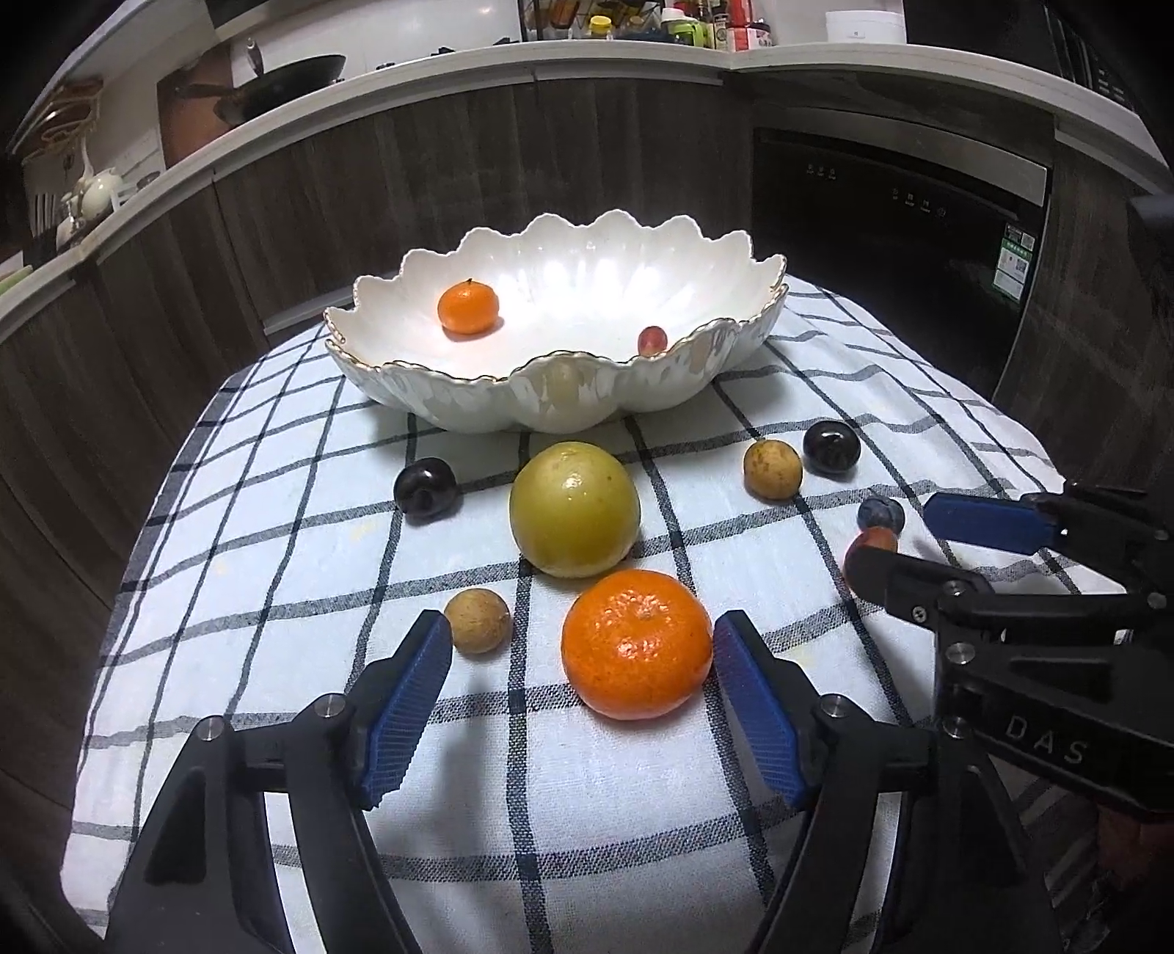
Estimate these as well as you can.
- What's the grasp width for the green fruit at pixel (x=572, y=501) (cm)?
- ~4 centimeters
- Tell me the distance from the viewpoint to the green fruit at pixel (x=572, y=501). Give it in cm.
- ~14 centimeters
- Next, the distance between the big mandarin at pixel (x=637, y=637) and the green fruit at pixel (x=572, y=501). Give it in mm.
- ~51 millimeters
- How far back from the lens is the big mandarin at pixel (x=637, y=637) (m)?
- ~0.11 meters
